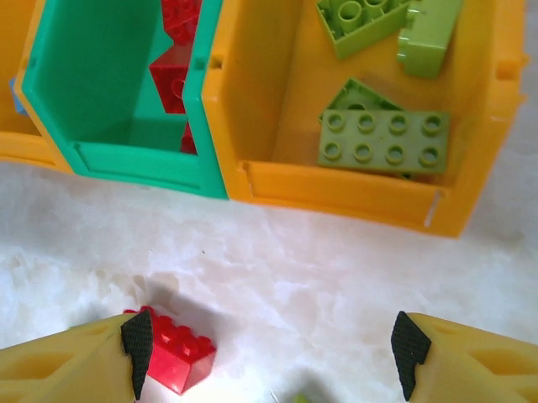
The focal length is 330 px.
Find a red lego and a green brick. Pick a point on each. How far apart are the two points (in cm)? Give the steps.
Red lego: pixel (169, 69), depth ~ 18.9 cm
Green brick: pixel (402, 142), depth ~ 16.7 cm
Offset across the image ~ 13.3 cm
Depth offset = 18.9 - 16.7 = 2.2 cm
Distance = sqrt(offset across the image**2 + depth offset**2) = sqrt(13.3**2 + 2.2**2) = 13.5 cm
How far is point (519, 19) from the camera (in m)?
0.12
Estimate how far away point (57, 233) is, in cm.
27.4
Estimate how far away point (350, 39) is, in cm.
19.2
